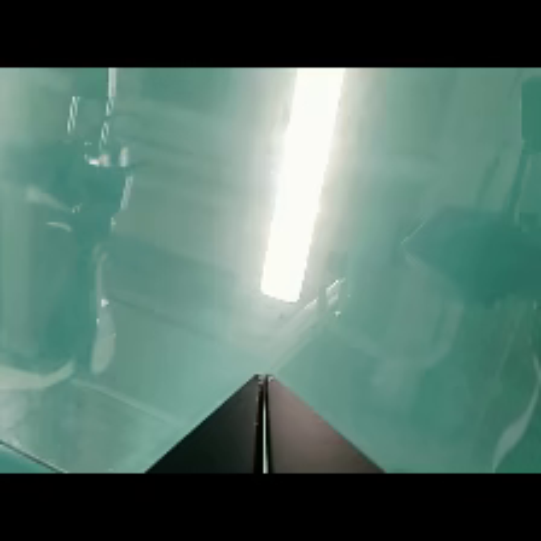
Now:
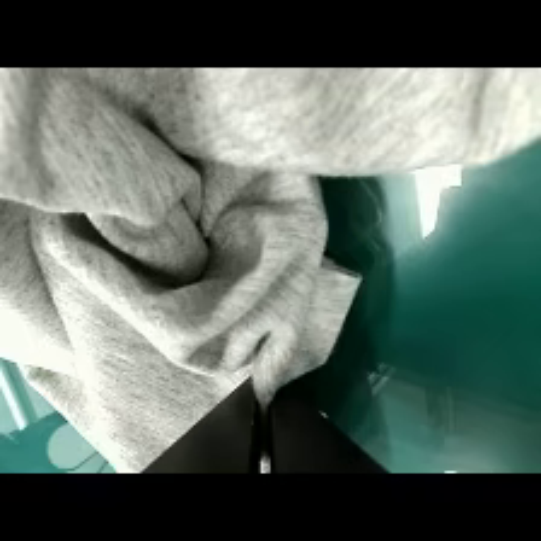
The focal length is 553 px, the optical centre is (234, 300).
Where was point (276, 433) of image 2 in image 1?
on the gripper
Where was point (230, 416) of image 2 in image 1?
on the gripper
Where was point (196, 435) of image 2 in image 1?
on the gripper
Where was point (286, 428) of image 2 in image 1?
on the gripper
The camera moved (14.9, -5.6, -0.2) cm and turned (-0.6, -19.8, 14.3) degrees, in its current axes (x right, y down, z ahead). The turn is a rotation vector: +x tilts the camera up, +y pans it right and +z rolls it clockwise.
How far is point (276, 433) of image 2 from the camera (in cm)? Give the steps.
Match in image 1: it moves with the camera, so can't triangulate
Estimated depth ~ 15.3 cm
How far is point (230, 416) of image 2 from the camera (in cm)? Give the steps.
Match in image 1: it moves with the camera, so can't triangulate
Estimated depth ~ 15.7 cm
